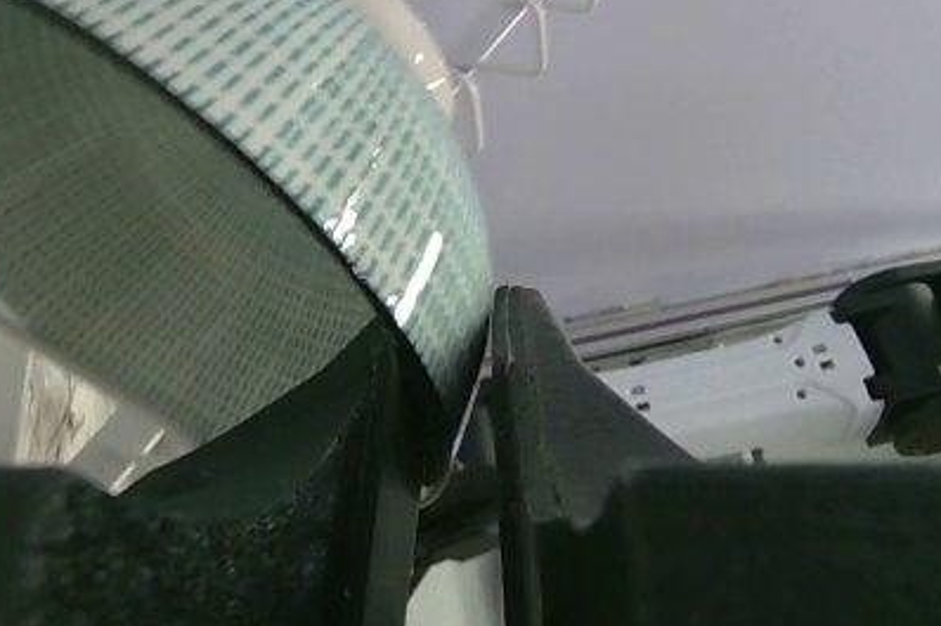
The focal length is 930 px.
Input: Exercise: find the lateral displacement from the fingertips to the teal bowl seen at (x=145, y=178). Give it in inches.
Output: From here, 2.2 in to the left.
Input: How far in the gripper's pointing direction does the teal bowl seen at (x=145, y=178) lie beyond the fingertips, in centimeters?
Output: Something like 2.5 cm.
